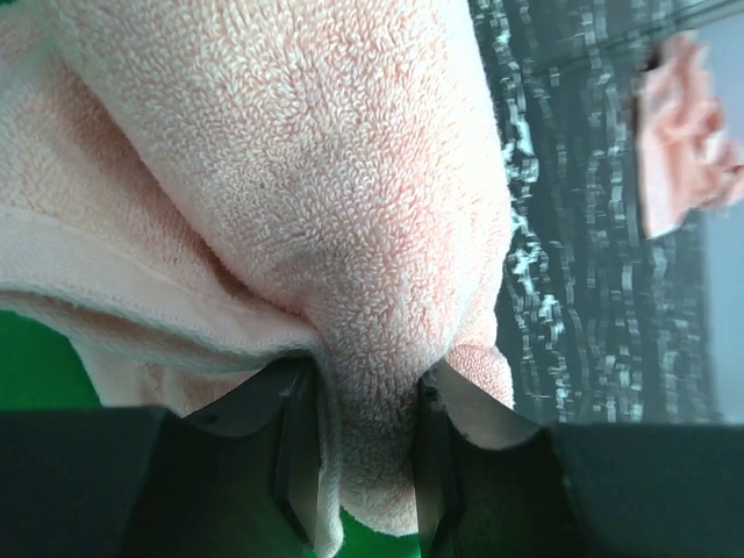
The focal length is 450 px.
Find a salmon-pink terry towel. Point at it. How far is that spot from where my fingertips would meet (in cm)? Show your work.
Where the fingertips would meet: pixel (367, 342), depth: about 14.9 cm
Salmon-pink terry towel: pixel (691, 167), depth: about 61.3 cm
Forward = object depth - fingertip depth = 61.3 - 14.9 = 46.4 cm
Right of the fingertips: about 43.6 cm
Down from the fingertips: about -17.7 cm
Distance = sqrt(forward^2 + right^2 + down^2) = sqrt(46.4^2 + 43.6^2 + (-17.7)^2) = 66.1 cm
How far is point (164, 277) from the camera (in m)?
0.110
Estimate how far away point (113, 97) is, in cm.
9.7
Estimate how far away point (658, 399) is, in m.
0.584
